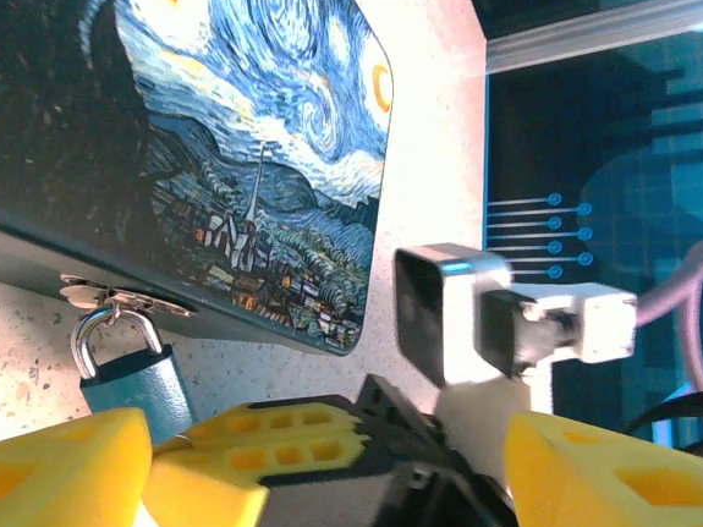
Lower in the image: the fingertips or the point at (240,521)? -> the point at (240,521)
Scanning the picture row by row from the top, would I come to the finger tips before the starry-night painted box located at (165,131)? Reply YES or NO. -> NO
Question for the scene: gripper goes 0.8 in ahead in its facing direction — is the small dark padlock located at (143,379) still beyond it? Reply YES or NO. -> YES
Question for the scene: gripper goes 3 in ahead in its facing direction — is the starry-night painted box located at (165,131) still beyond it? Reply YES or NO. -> NO
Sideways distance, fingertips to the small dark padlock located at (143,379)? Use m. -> 0.05 m to the left
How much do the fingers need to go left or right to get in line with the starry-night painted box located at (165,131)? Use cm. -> 3 cm to the left
